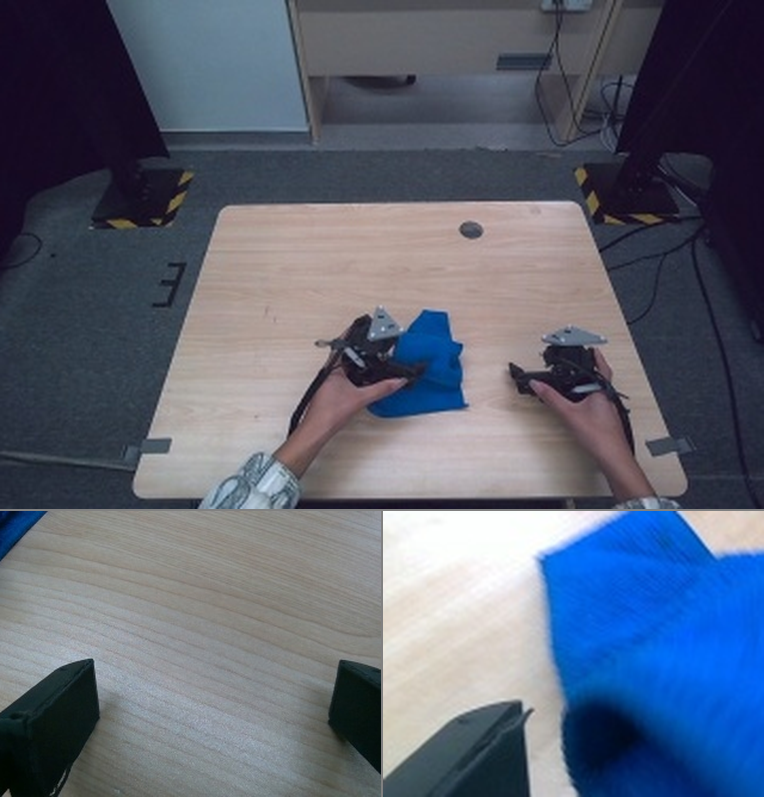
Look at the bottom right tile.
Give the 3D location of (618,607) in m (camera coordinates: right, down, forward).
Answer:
(0.014, -0.013, 0.165)

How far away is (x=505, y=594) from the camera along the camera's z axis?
0.19 metres

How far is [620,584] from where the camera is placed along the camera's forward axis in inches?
6.67

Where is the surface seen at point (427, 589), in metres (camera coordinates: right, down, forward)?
(-0.046, -0.021, 0.198)

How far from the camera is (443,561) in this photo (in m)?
0.20

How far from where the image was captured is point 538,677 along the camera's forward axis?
0.562 feet

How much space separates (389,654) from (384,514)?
2.58 inches

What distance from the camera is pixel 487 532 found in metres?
0.21

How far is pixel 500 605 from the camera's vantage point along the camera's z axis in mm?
191

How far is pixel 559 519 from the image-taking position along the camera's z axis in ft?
0.70

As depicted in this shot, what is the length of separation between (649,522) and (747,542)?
0.136 feet

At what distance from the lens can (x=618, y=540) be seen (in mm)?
180

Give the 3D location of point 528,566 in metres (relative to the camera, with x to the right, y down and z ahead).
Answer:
(-0.014, -0.030, 0.201)

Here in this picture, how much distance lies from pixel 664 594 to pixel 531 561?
0.06 m

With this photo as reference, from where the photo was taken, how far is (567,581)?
0.573ft

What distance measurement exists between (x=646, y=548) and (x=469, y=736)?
0.11 metres

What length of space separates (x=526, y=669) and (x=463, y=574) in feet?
0.15
